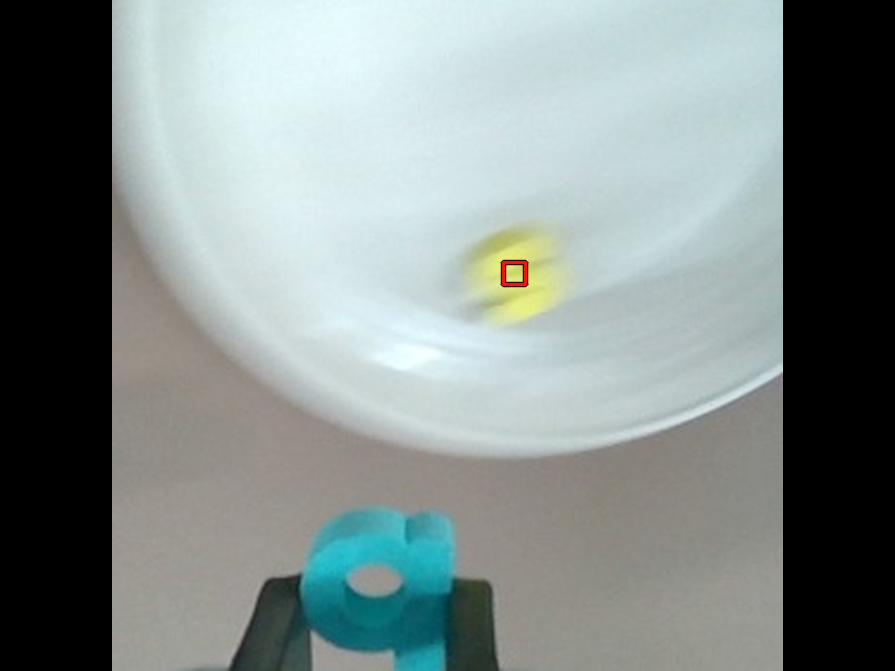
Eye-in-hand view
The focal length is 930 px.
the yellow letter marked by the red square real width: 0.027 meters
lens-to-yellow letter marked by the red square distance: 0.241 meters
